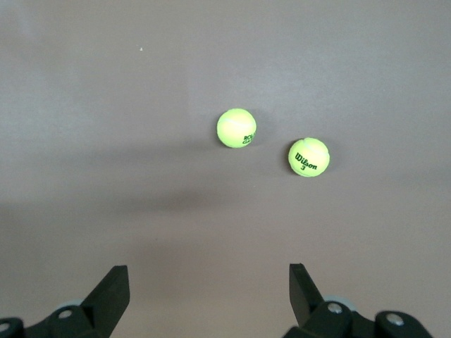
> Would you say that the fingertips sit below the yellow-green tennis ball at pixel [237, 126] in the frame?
Yes.
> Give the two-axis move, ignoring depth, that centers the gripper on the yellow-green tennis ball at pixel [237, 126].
Approximately 30 mm right and 98 mm up.
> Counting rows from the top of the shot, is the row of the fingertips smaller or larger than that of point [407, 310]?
The row number is smaller for the fingertips.
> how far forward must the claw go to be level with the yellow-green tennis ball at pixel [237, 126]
Estimated 291 mm.
